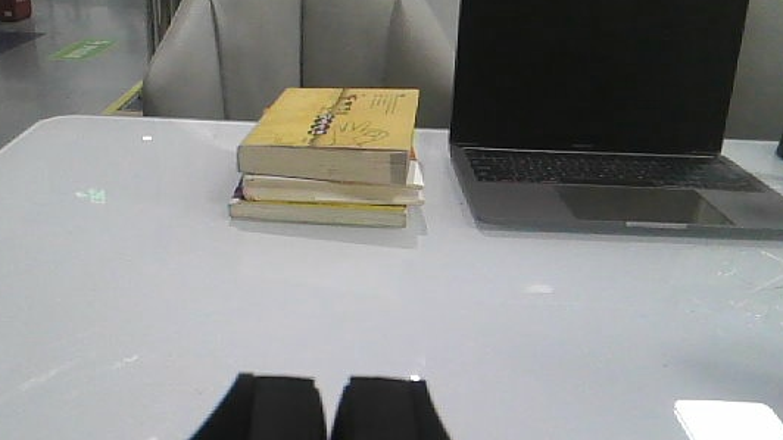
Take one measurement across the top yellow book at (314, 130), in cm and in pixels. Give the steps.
Real span ~ 14.4 cm
Endpoints: (255, 127), (412, 137)
Apparent span = sqrt((412 - 255)**2 + (137 - 127)**2) = 157 px
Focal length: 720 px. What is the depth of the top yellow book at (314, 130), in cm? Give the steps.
Depth = focal length * real span / apparent span = 720 * 14.4 / 157 = 66.0 cm
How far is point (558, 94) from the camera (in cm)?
79.2
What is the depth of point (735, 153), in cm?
84.6
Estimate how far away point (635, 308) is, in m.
0.509
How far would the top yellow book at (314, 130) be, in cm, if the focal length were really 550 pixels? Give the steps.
Depth = focal length * real span / apparent span = 550 * 14.4 / 157 = 50.4 cm
